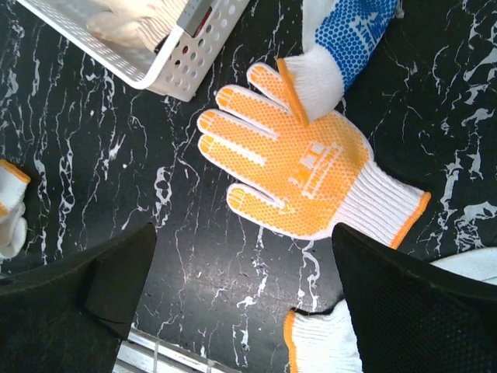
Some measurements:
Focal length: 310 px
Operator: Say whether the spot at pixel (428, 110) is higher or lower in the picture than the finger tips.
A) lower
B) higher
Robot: B)
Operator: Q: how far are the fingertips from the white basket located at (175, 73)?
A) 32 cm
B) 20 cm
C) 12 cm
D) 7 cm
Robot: B)
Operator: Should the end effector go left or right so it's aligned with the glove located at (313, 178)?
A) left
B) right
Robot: B)
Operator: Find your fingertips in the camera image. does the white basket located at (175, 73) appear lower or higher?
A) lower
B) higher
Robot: B)
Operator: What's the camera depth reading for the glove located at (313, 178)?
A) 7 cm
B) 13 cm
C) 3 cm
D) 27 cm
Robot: D)
